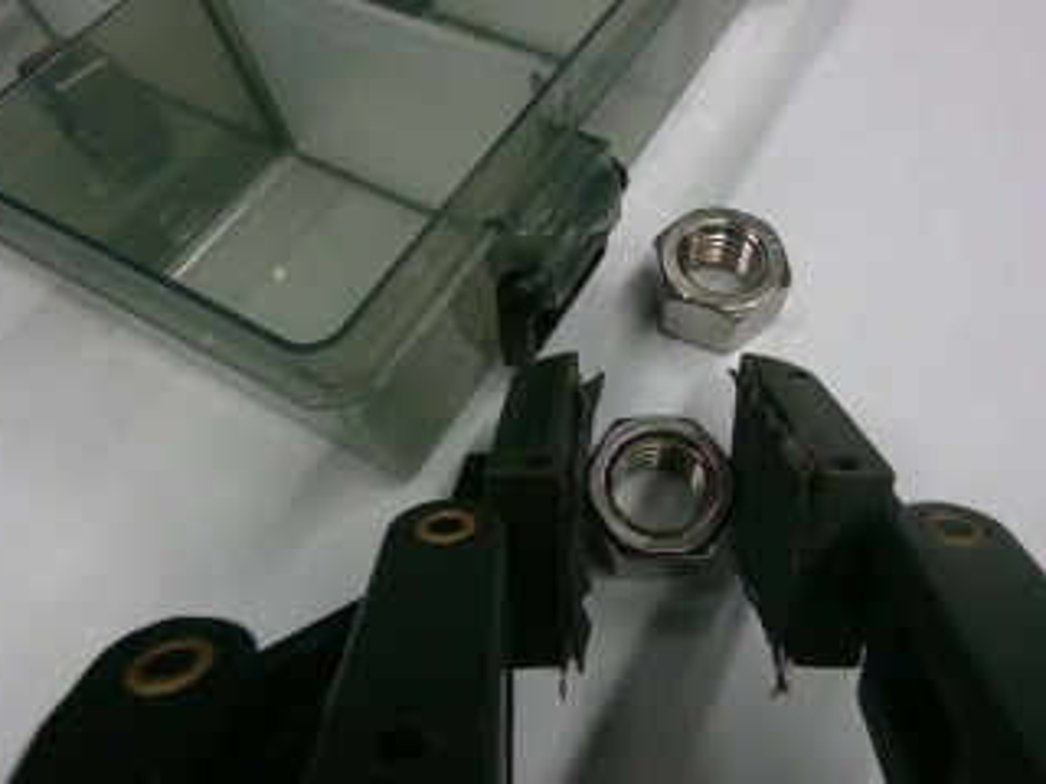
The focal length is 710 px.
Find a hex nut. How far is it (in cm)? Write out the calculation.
Location: (720, 236)
Endpoints: (719, 207), (727, 350)
Size in pixels = sqrt((727 - 719)^2 + (350 - 207)^2) = 143 px
Actual size: about 2.4 cm
Distance from the camera = focal length * actual size / size in pixels = 710 * 2.4 / 143 = 11.9 cm
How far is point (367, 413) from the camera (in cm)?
8.7
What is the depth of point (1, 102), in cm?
9.6
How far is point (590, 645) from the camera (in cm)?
10.1
